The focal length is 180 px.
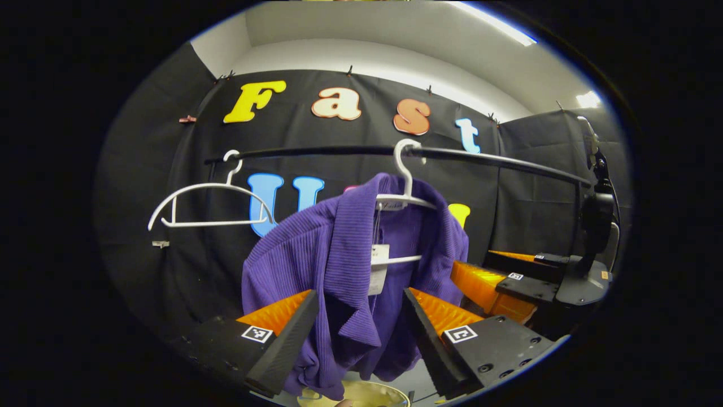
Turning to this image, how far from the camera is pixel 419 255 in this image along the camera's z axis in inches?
10.50

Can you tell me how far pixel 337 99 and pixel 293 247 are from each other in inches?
33.81

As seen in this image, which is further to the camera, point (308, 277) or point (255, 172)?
point (255, 172)

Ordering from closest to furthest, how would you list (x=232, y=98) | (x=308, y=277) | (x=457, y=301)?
(x=308, y=277) < (x=457, y=301) < (x=232, y=98)

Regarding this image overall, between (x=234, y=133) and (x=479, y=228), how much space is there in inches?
54.56

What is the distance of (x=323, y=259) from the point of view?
183mm

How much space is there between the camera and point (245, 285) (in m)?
0.148

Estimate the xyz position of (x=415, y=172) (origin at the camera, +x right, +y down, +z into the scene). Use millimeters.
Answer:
(246, -173, 781)

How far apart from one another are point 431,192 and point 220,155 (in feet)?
2.949

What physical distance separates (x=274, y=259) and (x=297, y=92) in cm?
93.3

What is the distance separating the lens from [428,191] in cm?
24.9

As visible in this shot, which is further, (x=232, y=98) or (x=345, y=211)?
(x=232, y=98)

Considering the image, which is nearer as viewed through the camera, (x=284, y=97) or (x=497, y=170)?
(x=284, y=97)

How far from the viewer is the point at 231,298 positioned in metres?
0.597

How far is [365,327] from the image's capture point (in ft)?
0.571

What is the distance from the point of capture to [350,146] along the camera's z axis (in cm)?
26.5

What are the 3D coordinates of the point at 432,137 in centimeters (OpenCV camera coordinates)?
(36.0, -39.4, 80.5)

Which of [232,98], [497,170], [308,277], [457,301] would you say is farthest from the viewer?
[497,170]

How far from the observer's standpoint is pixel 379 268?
240 millimetres

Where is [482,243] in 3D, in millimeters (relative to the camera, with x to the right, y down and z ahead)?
(681, 237, 836)

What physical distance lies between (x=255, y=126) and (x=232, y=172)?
497 mm

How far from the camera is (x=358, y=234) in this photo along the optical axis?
189 mm

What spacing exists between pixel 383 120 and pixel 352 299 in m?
0.848
